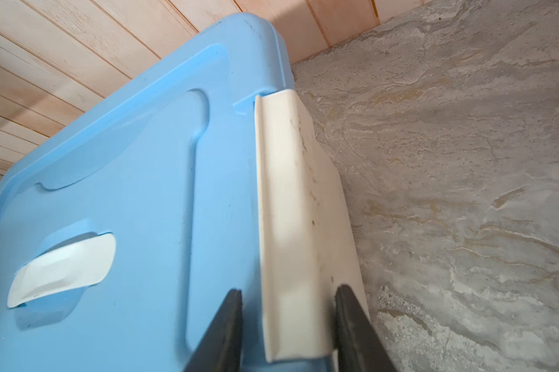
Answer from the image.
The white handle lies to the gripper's left.
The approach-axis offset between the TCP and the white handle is 51mm.
